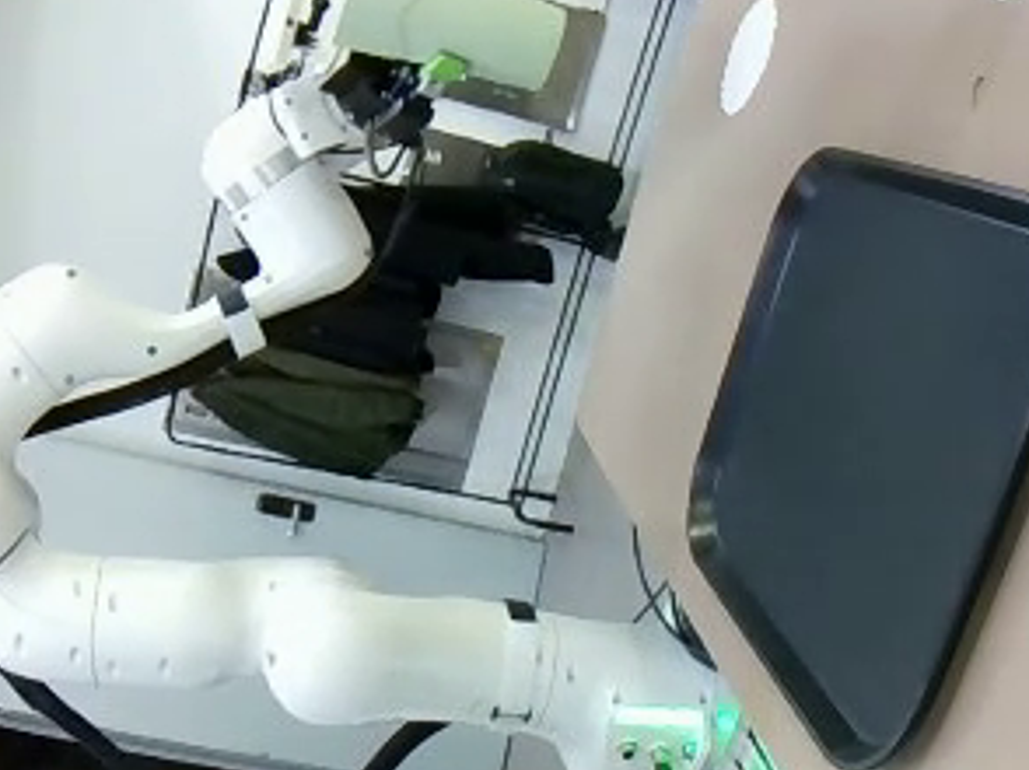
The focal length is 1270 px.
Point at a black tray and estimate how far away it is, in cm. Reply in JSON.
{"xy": [890, 393], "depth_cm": 60.9}
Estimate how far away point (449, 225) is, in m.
3.988
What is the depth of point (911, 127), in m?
0.638
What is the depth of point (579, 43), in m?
4.085
